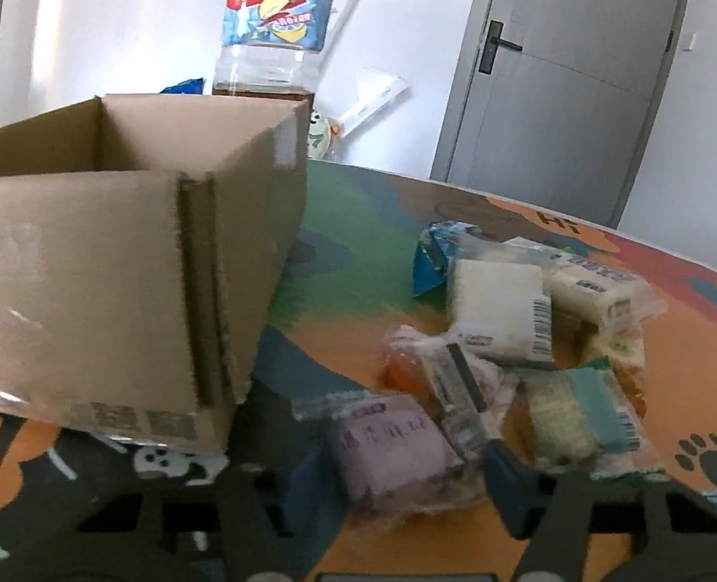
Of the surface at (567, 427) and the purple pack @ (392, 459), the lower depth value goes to the purple pack @ (392, 459).
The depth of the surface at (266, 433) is 173 mm.
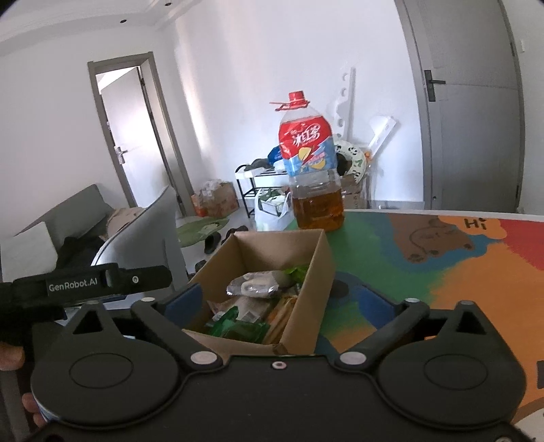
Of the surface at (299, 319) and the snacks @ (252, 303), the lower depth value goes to the surface at (299, 319).
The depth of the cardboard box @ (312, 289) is 269 mm.
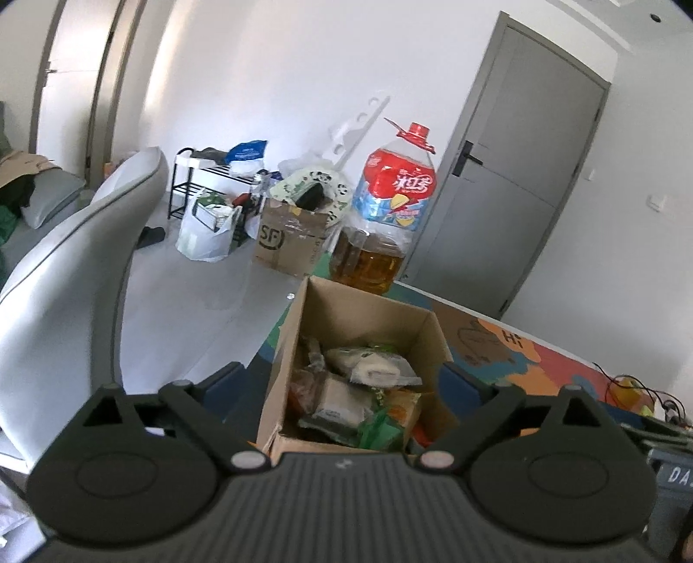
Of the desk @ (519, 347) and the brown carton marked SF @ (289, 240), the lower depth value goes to the desk.
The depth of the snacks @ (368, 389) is 299 mm.
